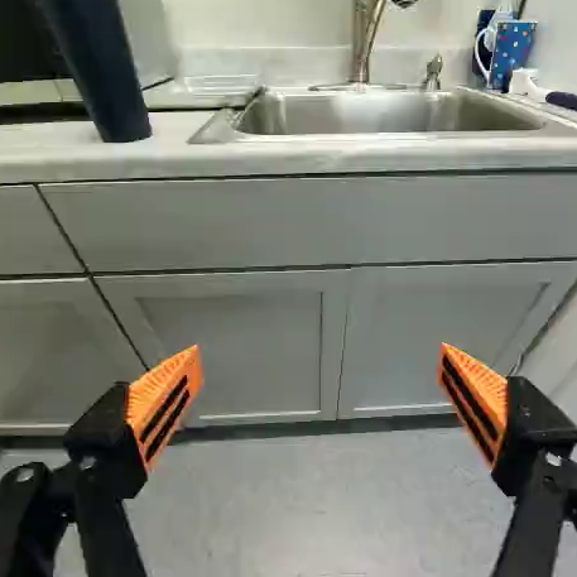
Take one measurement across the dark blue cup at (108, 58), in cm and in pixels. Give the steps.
True size ≈ 8.0 cm
Endpoints: (68, 70), (131, 52)
Apparent size = √((131 − 68)² + (70 − 52)²) = 66 px
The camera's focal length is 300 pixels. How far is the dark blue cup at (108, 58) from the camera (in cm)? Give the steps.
Depth = focal length × true size ÷ apparent size = 300 × 8.0 ÷ 66 = 36.4 cm
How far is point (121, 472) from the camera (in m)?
0.11
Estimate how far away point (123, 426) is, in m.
0.11
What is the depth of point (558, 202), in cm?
48.0
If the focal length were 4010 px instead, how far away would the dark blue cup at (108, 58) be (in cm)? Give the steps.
Depth = focal length × true size ÷ apparent size = 4010 × 8.0 ÷ 66 = 486.1 cm
